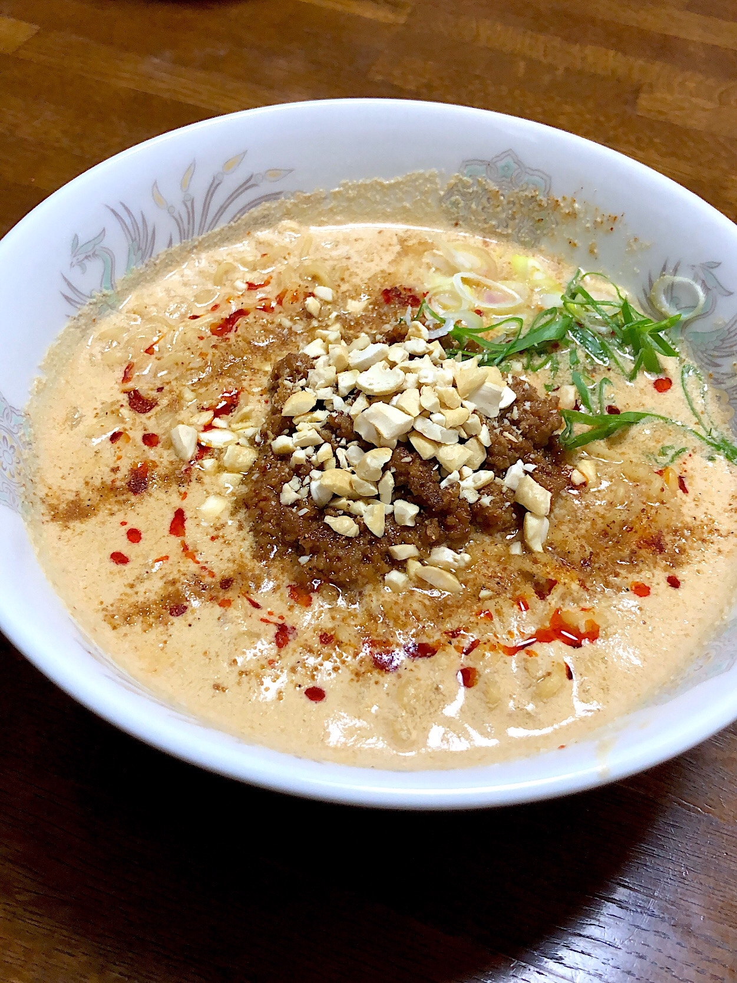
**Quick check: width of the ground meat topping? Tell me briefly.**
Width-wise, the ground meat topping comes in at 79 mm.

**How long is the white leek slice located at (488, 292) please? Answer in a sentence.**
The length of the white leek slice located at (488, 292) is about 23 mm.

**Of the white leek slice located at (488, 292) and the minced meat, which has the smaller depth? Answer in a sentence.**
Comparing the white leek slice located at (488, 292) with the minced meat, the nearer to the camera is the minced meat.

**what length is the minced meat
Tell me briefly.**
End to end, the minced meat spans about 80 mm.

**Camera-to-ground meat topping range? Answer in a sentence.**
The ground meat topping has a depth from the camera of 219 mm.

